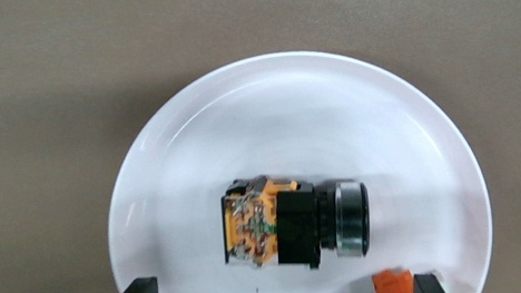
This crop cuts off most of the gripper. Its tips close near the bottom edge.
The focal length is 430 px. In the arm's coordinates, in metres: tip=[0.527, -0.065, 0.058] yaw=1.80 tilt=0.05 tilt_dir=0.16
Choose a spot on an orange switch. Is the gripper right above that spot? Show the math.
Orange switch: at (295, 223)
Spot straight below the gripper: (289, 246)
Error right in the image ≈ 0.002 m
Error up in the image ≈ 0.010 m
Image right, in the arm's axes = (cos(yaw), sin(yaw)) = (cos(1.80), sin(1.80)) = (-0.227, 0.974)
Image up, in the arm's axes = (-sin(yaw), cos(yaw)) = (-0.974, -0.227)
Move = error right × image right + error up × image up = 0.002 × (-0.227, 0.974) + 0.010 × (-0.974, -0.227) = (-0.010, 0.000) m
Goal = tip + move = (0.527, -0.065) + (-0.010, 0.000) = (0.517, -0.065) m
Distance to move = √((-0.010)² + 0.000²) = 0.010 m
Lined up (within 0.02 m)? 0.010 < 0.02, so yes
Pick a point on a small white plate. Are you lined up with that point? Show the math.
Small white plate: at (423, 137)
Spot straight below the gripper: (289, 246)
Error right in the image ≈ 0.066 m
Error up in the image ≈ 0.044 m
Image right, in the arm's axes = (cos(yaw), sin(yaw)) = (cos(1.80), sin(1.80)) = (-0.227, 0.974)
Image up, in the arm's axes = (-sin(yaw), cos(yaw)) = (-0.974, -0.227)
Move = error right × image right + error up × image up = 0.066 × (-0.227, 0.974) + 0.044 × (-0.974, -0.227) = (-0.058, 0.054) m
Goal = tip + move = (0.527, -0.065) + (-0.058, 0.054) = (0.469, -0.011) m
Distance to move = √((-0.058)² + 0.054²) = 0.079 m
Lined up (within 0.02 m)? 0.079 ≥ 0.02, so no
